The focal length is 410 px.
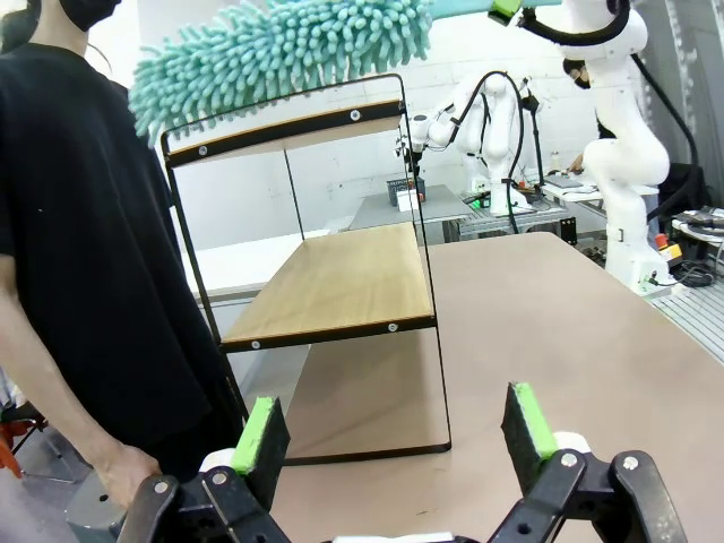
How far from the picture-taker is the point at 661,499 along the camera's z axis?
0.067 meters

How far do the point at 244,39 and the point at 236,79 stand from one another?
3.7cm

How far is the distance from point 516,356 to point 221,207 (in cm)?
213.8

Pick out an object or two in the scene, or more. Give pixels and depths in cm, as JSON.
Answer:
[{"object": "duster", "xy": [282, 50], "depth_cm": 29.5}, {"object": "black shirt", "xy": [80, 225], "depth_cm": 41.9}]

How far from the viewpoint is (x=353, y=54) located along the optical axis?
0.295 metres

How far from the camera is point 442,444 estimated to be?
1.342ft

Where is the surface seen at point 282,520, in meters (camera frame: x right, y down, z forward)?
(-0.078, 0.232, 0.338)

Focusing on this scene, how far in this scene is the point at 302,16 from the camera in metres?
0.285

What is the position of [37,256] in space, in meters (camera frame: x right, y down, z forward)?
(-0.385, -0.025, 0.375)

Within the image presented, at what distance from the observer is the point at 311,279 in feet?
1.620

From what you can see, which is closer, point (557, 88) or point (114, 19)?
point (114, 19)

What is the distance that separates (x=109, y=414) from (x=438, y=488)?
1.393 ft

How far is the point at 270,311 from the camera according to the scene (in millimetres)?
417

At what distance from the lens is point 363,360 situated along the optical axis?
0.611m

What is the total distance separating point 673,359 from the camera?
17.15 inches

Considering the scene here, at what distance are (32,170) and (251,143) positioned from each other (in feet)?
0.988

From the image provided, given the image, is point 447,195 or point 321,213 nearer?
point 447,195

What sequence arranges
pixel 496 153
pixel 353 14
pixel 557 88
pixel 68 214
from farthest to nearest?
pixel 557 88 > pixel 496 153 > pixel 68 214 > pixel 353 14
